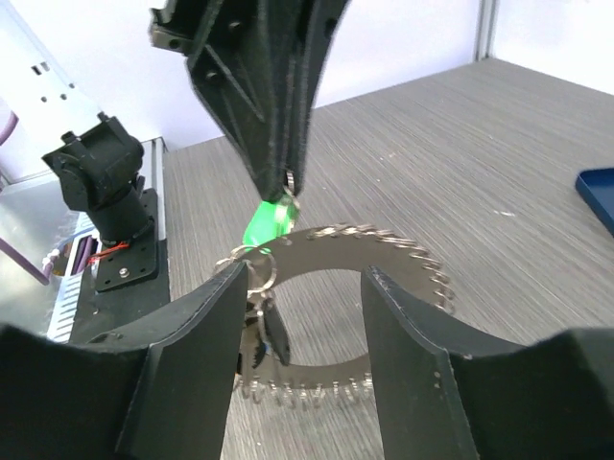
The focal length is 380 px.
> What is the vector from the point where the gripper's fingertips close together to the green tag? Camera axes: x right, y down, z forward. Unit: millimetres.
(-14, -22, 34)
